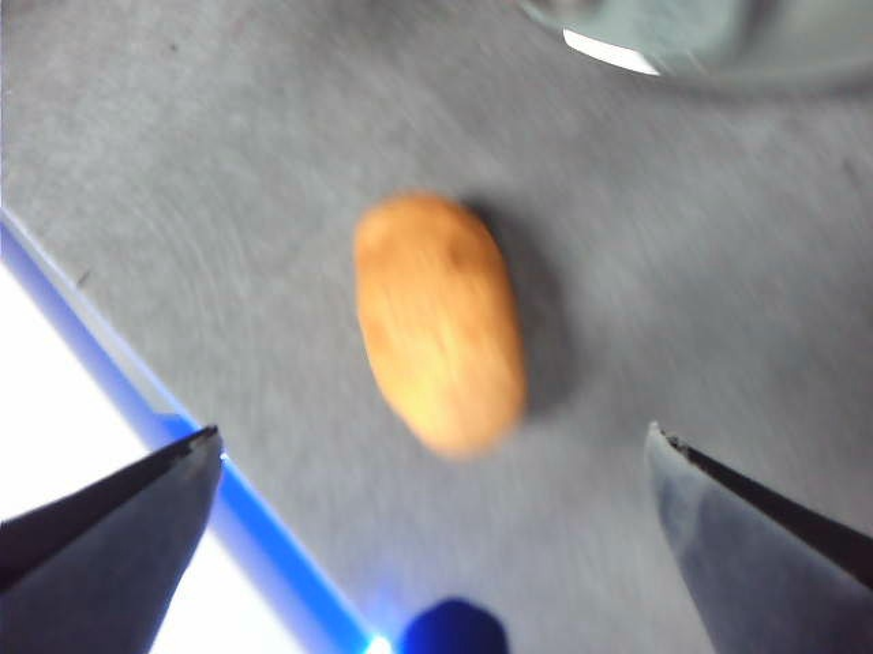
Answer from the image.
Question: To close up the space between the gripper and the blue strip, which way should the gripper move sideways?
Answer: left

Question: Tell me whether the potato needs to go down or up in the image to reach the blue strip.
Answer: down

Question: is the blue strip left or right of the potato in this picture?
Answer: left

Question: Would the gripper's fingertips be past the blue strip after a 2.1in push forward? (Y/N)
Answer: N.

